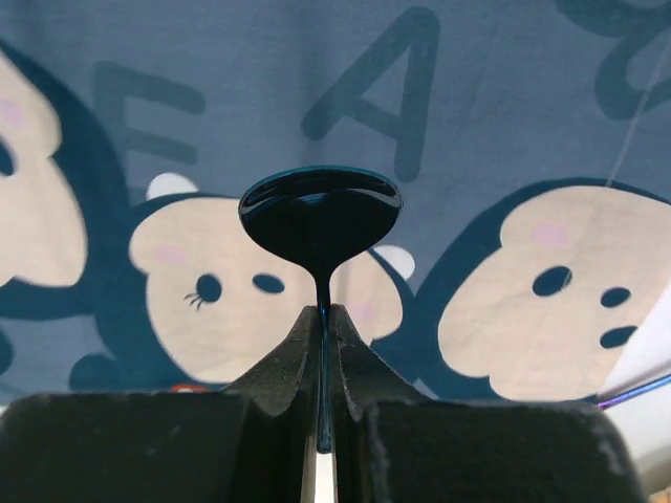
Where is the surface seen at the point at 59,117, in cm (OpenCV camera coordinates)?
(-10.8, -5.4, 15.8)

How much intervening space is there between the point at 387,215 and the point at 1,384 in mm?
278

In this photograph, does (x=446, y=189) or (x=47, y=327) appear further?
(x=47, y=327)

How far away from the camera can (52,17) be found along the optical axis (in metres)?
0.14

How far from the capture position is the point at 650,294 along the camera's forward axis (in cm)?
19.6

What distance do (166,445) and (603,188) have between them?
18.8cm

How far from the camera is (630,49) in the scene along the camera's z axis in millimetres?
138

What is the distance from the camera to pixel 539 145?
158 mm

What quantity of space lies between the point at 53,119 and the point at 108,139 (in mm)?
21

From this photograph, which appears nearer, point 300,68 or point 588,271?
point 300,68

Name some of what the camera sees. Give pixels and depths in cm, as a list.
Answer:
- placemat [503,116]: 15.3 cm
- dark spoon [320,215]: 11.8 cm

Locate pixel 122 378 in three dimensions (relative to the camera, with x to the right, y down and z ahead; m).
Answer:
(-0.130, 0.075, 0.247)

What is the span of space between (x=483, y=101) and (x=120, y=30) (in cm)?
13.1

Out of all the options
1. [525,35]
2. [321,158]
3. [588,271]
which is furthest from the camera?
[588,271]

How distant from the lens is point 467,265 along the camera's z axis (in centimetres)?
19.1

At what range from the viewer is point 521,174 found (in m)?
0.17

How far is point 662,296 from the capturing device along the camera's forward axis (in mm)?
198

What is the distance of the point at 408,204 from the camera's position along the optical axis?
17.5 cm
